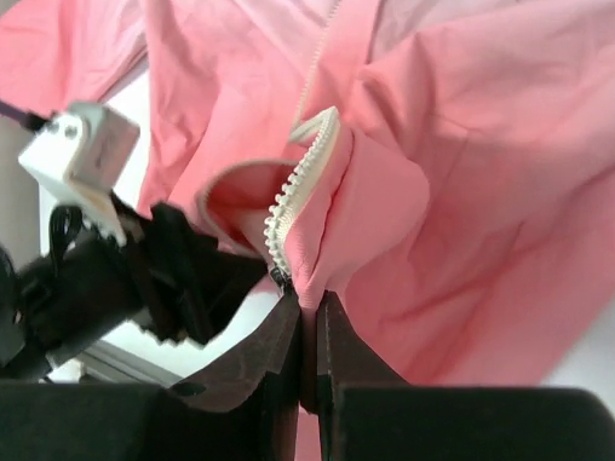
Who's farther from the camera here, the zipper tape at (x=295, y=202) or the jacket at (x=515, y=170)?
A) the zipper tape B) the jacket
B)
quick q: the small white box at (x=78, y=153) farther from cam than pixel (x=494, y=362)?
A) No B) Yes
A)
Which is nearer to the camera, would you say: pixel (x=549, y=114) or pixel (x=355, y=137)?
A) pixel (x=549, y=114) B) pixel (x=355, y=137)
B)
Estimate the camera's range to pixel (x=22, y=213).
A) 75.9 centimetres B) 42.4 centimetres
A)
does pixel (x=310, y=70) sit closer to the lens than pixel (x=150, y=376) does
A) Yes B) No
A)
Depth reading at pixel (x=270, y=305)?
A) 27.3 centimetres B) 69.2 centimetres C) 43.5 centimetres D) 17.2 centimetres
C)
